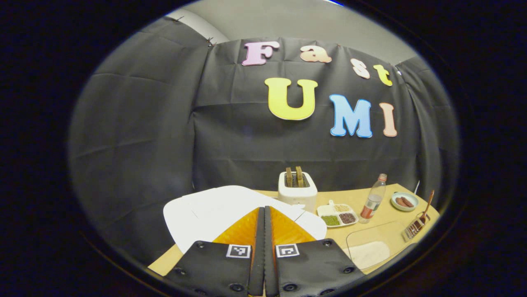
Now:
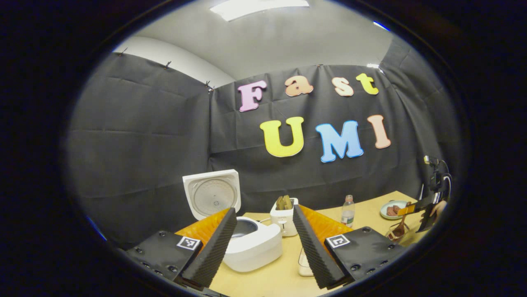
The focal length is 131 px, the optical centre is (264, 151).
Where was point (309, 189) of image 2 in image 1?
[312, 164]
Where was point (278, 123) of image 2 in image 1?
[288, 81]
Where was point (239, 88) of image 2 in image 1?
[247, 44]
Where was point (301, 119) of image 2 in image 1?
[315, 83]
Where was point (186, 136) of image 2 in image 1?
[170, 83]
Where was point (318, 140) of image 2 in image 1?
[329, 109]
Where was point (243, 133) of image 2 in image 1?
[242, 87]
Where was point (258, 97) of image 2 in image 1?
[268, 55]
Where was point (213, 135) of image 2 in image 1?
[202, 88]
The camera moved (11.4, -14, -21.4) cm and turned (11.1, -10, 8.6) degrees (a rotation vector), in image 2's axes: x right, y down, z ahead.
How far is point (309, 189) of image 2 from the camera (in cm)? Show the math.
Match in image 1: (312, 164)
Lens distortion: too large to triangulate
Depth ~ 90.0 cm
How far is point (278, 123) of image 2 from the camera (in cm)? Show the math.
Match in image 1: (288, 81)
Lens distortion: too large to triangulate
Depth ~ 103.5 cm
